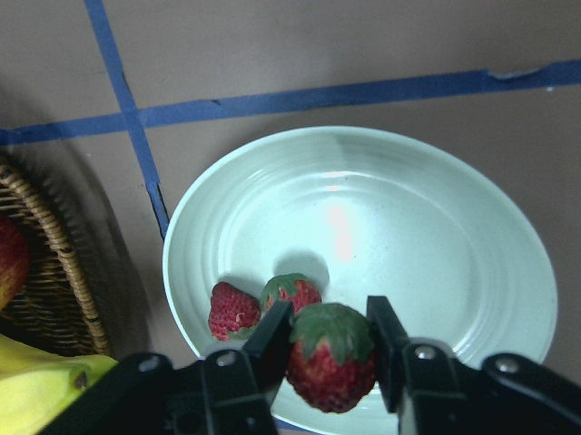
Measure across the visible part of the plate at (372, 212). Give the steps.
Physical size ≈ 17.8 cm
Edge pixels: (166, 236), (545, 252)
Apparent size = √((545 - 166)² + (252 - 236)²) = 379 px
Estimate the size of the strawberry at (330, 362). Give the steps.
Physical size ≈ 3.3 cm
Edge pixels: (330, 304), (330, 410)
Apparent size = 410 - 304 = 106 px
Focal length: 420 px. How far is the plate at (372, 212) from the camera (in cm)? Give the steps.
Depth = focal length × physical size / apparent size = 420 × 17.8 / 379 = 19.7 cm
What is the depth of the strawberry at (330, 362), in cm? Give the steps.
Depth = focal length × physical size / apparent size = 420 × 3.3 / 106 = 13.1 cm
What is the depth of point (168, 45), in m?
0.202
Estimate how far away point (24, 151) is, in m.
0.250
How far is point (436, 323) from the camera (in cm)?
23.0
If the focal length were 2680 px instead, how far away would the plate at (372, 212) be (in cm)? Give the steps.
Depth = focal length × physical size / apparent size = 2680 × 17.8 / 379 = 125.9 cm
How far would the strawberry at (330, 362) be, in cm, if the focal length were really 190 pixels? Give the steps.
Depth = focal length × physical size / apparent size = 190 × 3.3 / 106 = 5.9 cm
